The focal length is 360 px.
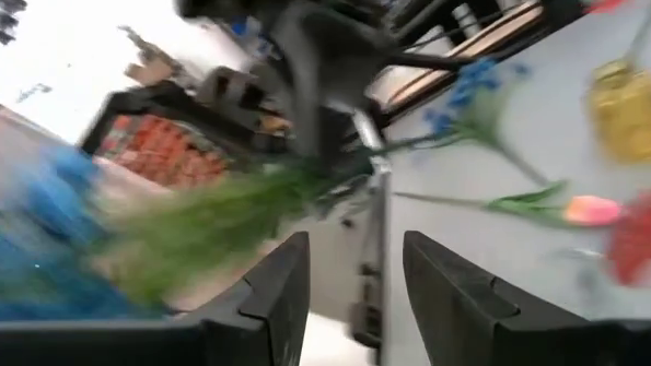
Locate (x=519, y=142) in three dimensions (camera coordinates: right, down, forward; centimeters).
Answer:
(27.9, -5.8, 51.1)

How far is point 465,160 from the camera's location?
0.566 m

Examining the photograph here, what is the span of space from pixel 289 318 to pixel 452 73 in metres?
0.711

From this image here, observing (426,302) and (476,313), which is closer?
(476,313)

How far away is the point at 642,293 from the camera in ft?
1.022

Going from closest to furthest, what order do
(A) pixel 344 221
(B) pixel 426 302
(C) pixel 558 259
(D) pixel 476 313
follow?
(D) pixel 476 313, (B) pixel 426 302, (C) pixel 558 259, (A) pixel 344 221

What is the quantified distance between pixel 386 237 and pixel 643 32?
447 millimetres

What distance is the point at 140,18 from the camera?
4090 millimetres

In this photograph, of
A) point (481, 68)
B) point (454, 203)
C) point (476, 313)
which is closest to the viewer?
point (476, 313)

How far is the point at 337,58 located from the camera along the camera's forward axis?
17.4cm

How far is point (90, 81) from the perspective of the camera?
3.842m

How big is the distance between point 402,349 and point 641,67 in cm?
46.3

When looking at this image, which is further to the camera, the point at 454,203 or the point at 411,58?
the point at 411,58

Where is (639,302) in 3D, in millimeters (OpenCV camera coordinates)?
(277, 105, 310)

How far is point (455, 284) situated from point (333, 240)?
2.159 meters

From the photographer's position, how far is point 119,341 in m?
0.035

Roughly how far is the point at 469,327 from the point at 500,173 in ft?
1.608

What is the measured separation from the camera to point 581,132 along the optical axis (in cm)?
45.0

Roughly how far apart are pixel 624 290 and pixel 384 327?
10.44 inches

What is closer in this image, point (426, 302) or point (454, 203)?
point (426, 302)

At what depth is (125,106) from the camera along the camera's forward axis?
0.657m

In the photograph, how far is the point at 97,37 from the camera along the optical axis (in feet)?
12.684

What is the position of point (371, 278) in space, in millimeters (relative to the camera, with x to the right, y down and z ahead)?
(70, 145, 538)
